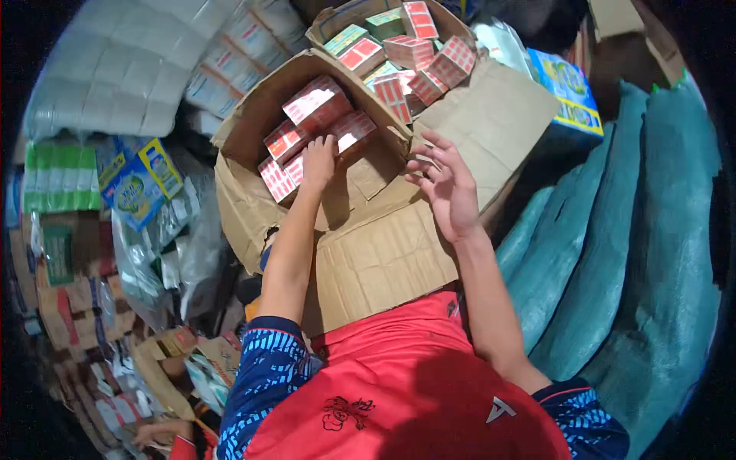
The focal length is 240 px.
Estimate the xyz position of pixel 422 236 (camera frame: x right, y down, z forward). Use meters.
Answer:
(0.087, 0.009, 0.375)

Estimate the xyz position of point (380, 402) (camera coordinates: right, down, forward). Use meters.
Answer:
(0.014, 0.195, 0.216)

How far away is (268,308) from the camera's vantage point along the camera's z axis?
0.956 ft

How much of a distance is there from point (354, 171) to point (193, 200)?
1.870 feet

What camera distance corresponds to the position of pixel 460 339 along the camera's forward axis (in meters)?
0.330

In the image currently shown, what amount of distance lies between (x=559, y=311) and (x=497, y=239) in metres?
0.386

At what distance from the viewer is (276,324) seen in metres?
0.305

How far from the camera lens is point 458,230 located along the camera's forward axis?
0.285 metres

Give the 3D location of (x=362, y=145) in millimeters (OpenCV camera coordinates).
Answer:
(-16, -228, 607)

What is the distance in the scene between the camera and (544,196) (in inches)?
24.11

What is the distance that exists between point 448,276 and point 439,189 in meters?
0.136

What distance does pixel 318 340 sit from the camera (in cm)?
38.8

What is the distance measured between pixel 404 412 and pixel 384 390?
0.153 feet

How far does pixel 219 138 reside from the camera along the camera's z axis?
0.449m

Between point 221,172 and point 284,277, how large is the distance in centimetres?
36.3

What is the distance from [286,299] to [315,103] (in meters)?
0.408

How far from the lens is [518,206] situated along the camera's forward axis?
2.214 ft

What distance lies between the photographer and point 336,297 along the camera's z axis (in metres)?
0.373
